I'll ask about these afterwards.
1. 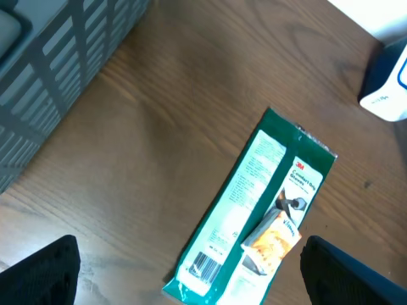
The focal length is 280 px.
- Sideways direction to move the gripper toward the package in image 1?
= right
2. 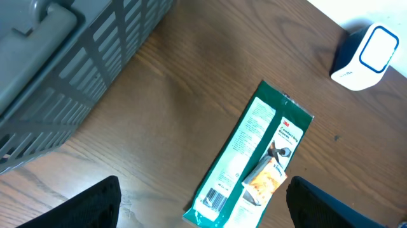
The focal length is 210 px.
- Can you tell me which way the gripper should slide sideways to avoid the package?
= left
